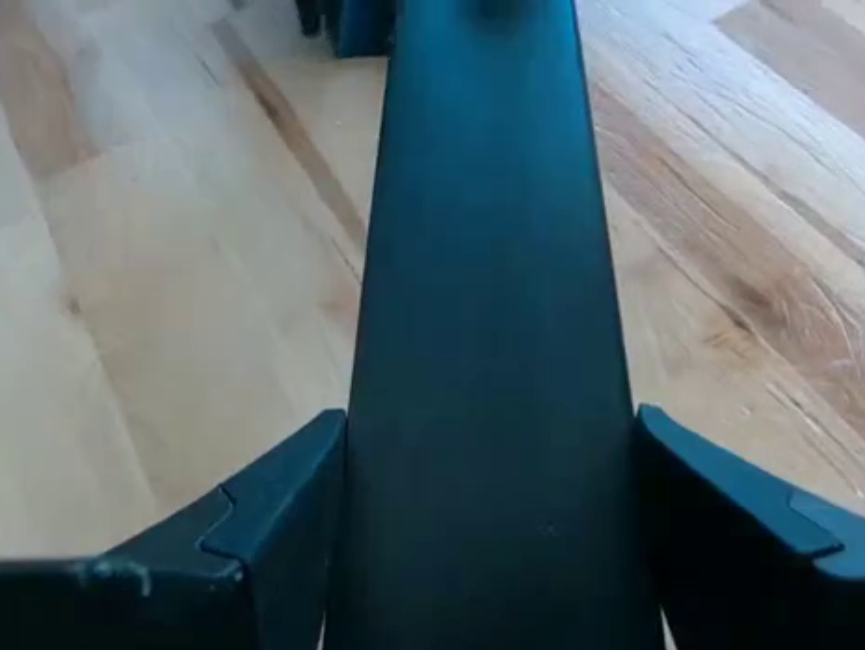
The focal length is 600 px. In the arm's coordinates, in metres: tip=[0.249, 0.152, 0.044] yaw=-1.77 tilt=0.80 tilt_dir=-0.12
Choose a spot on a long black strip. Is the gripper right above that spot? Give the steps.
Long black strip: pixel (492, 574)
Going straight down, the gripper lands at: (488, 439)
Offset right in the image ≈ 0.000 m
Offset up in the image ≈ -0.024 m
Image right, in the arm's axes = (cos(yaw), sin(yaw)) = (cos(-1.77), sin(-1.77)) = (-0.198, -0.980)
Image up, in the arm's axes = (-sin(yaw), cos(yaw)) = (0.980, -0.198)
Move = offset right × image right + offset up × image up = 0.000 × (-0.198, -0.980) + (-0.024) × (0.980, -0.198) = (-0.024, 0.005) m
New position = tip + move = (0.249, 0.152) + (-0.024, 0.005) = (0.225, 0.157) m
Distance to move = √((-0.024)² + 0.005²) = 0.025 m
Lined up (within 0.02 m)? 0.025 ≥ 0.02, so no
